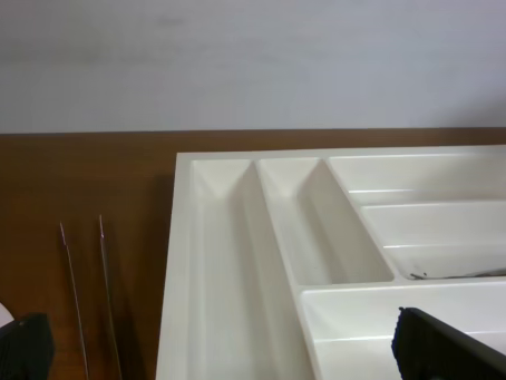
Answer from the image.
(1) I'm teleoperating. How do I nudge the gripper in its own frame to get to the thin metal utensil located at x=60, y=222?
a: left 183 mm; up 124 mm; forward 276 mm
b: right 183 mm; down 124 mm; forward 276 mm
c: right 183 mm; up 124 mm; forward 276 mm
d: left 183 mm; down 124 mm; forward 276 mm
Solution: d
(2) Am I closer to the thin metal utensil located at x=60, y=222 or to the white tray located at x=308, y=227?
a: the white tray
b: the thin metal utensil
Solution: a
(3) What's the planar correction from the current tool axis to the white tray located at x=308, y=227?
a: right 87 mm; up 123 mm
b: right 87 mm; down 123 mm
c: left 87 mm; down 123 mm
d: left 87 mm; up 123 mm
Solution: b
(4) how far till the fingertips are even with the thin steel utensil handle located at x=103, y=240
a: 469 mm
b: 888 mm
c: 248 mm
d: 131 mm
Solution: c
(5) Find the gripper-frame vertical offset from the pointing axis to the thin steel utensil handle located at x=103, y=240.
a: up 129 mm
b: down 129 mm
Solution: b
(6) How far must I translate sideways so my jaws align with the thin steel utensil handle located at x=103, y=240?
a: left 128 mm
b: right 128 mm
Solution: a
